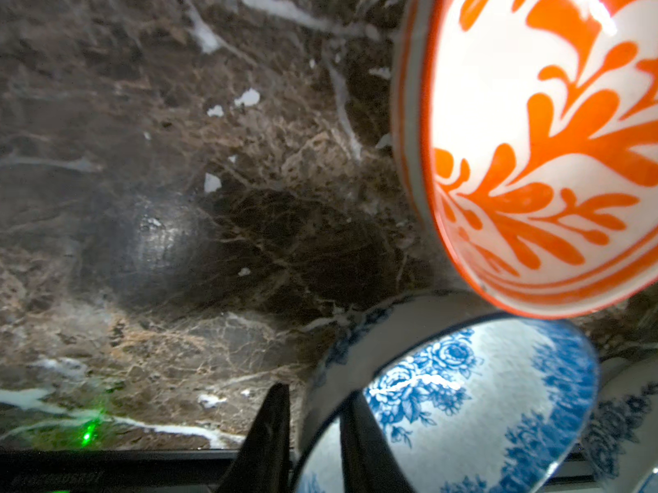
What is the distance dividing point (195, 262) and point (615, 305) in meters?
0.257

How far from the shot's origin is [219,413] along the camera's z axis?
137mm

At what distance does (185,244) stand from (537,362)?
0.145 metres

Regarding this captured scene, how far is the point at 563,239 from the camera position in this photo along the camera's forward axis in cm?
9.5

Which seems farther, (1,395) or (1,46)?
(1,395)

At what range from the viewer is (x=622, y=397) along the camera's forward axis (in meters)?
0.179

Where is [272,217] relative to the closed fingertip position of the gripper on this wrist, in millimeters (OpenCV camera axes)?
(-18, -59, 12)

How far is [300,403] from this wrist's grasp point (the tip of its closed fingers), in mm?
61

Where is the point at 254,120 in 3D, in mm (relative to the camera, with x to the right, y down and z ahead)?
(-26, -41, 94)

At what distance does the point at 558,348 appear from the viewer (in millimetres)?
110

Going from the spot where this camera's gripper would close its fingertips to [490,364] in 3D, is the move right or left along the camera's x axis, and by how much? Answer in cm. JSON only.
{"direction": "right", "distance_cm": 7.5}

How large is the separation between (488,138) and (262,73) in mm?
83

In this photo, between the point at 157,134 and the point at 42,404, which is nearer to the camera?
the point at 157,134

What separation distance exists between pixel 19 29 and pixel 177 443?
0.163 metres

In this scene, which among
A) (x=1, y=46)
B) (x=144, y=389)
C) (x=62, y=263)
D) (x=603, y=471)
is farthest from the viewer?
(x=603, y=471)

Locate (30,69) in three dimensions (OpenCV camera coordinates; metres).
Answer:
(-0.085, -0.047, 0.073)

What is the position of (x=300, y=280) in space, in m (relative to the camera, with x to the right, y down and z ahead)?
(-0.013, 0.014, 0.122)

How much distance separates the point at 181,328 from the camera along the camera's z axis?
114mm

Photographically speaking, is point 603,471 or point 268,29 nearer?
point 268,29

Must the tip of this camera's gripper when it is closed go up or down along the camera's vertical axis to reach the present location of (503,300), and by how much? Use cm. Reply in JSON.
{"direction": "up", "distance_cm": 3.5}

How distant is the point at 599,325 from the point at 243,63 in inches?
10.15

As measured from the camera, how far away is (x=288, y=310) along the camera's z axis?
0.125 metres

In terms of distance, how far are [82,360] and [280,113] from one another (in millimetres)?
121

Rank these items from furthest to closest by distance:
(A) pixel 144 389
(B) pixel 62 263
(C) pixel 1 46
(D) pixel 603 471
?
1. (D) pixel 603 471
2. (A) pixel 144 389
3. (B) pixel 62 263
4. (C) pixel 1 46

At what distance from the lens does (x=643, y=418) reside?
0.167 meters

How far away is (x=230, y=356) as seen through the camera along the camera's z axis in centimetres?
12.6

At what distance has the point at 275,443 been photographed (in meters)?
0.069
